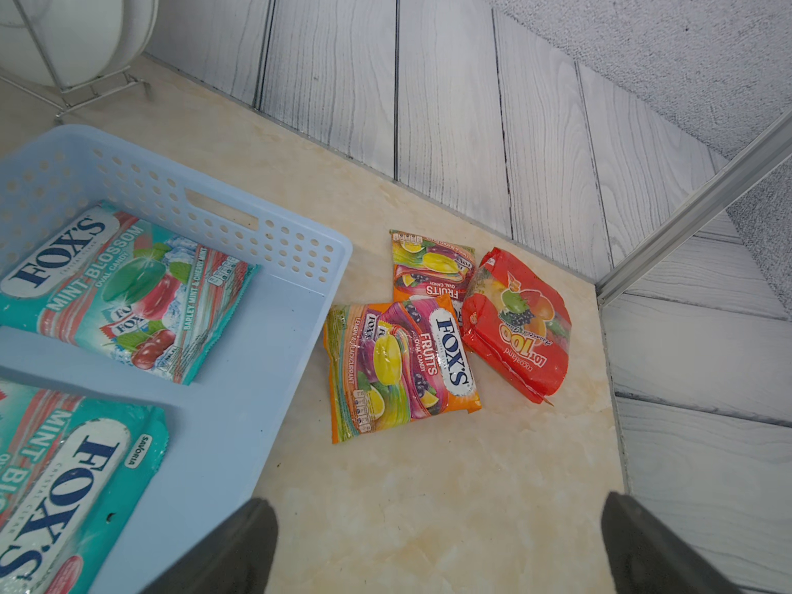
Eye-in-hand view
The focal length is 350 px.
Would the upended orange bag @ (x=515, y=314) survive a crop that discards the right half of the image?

No.

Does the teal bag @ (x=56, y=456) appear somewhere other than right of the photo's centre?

Yes.

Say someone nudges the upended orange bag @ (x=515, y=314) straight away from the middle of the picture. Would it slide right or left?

Right.

